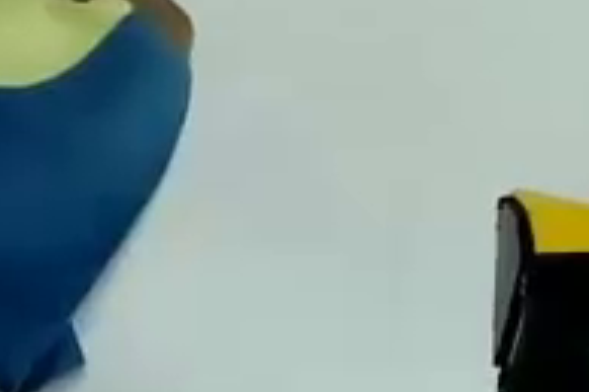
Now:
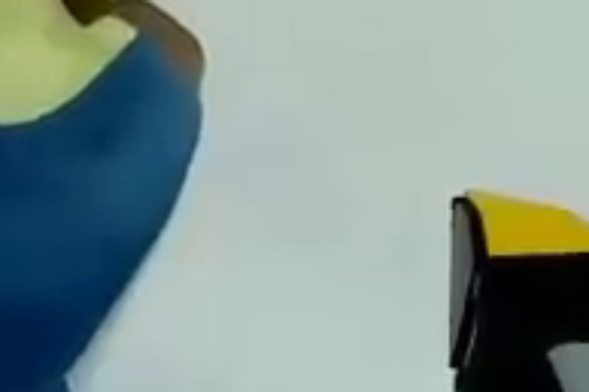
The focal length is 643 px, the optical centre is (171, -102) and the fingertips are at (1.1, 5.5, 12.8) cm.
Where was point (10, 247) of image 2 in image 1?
[16, 203]
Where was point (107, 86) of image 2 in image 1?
[105, 56]
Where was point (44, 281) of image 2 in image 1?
[46, 235]
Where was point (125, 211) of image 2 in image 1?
[122, 171]
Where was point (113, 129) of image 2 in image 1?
[111, 95]
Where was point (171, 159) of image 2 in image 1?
[164, 123]
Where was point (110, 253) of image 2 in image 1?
[107, 210]
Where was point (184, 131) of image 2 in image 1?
[176, 97]
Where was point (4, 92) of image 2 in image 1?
[12, 59]
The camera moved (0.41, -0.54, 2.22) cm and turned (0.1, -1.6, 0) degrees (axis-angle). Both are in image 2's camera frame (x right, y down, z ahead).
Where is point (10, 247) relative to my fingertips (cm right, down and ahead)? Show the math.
Same point in image 1: (16, 203)
Lens distortion: too large to triangulate
Estimated depth ≈ 16.4 cm
Right of the camera ≈ -4.7 cm
Down from the camera ≈ 10.2 cm
Offset = (right, down, depth) − fingertips = (-4.7, 10.2, 16.4) − (1.1, 5.5, 12.8) = (-5.8, 4.7, 3.6) cm
Between the fingers? no
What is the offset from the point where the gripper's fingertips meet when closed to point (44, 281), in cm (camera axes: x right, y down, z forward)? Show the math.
Same point in image 1: (46, 235)
Lens distortion: too large to triangulate
Estimated depth ≈ 16.1 cm
Right of the camera ≈ -3.7 cm
Down from the camera ≈ 11.2 cm
Offset = (right, down, depth) − fingertips = (-3.7, 11.2, 16.1) − (1.1, 5.5, 12.8) = (-4.8, 5.7, 3.3) cm
Between the fingers? no
